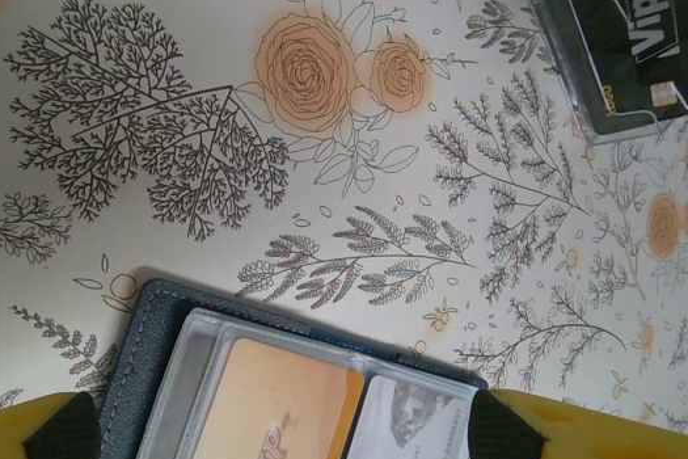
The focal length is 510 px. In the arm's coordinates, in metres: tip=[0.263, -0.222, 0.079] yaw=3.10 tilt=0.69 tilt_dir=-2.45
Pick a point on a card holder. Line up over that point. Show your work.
Card holder: pixel (165, 302)
Where the gripper would land: (176, 352)
Offset right in the image ≈ -0.001 m
Offset up in the image ≈ 0.013 m
Image right, in the arm's axes = (cos(yaw), sin(yaw)) = (cos(3.10), sin(3.10)) = (-0.999, 0.042)
Image up, in the arm's axes = (-sin(yaw), cos(yaw)) = (-0.042, -0.999)
Move = offset right × image right + offset up × image up = -0.001 × (-0.999, 0.042) + 0.013 × (-0.042, -0.999) = (0.000, -0.013) m
Target = tip + move = (0.263, -0.222) + (0.000, -0.013) = (0.263, -0.235) m
Distance to move = √(0.000² + (-0.013)²) = 0.013 m
Lined up before moving (within 0.02 m)? 0.013 < 0.02, so yes
